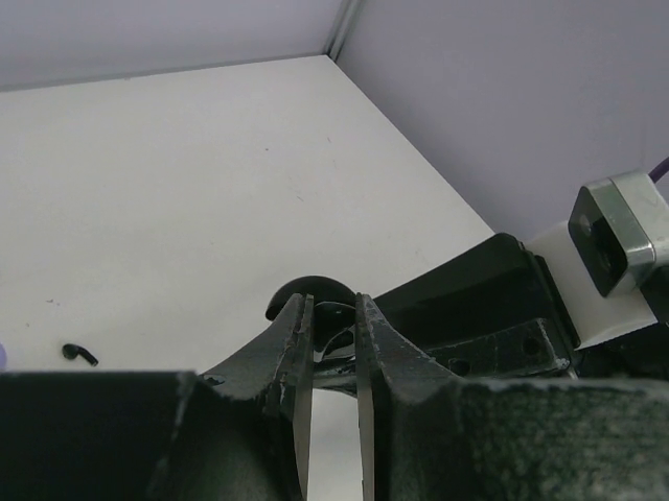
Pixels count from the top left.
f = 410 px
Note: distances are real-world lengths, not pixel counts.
The estimated distance from the spot at (539,61) to the spot at (453,46) is 14.8 centimeters.
The camera's distance to the spot at (7,104) comes out to 48.5 centimeters.
The picture puts the spot at (406,102) at a depth of 78.7 centimeters.
The Euclidean distance from the spot at (337,222) to the spot at (406,102) measures 34.8 centimeters.
Relative to the camera, the spot at (453,46) sits at a depth of 68.7 centimeters.
